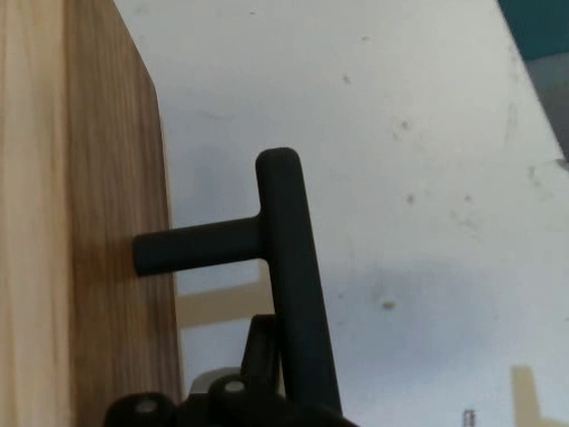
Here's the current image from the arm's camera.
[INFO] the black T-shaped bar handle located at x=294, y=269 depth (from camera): 18.3 cm
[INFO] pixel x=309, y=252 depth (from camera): 18.5 cm
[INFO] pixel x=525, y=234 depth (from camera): 26.8 cm
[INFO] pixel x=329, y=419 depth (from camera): 11.2 cm
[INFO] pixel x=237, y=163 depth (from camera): 29.6 cm
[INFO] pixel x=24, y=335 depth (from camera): 14.3 cm
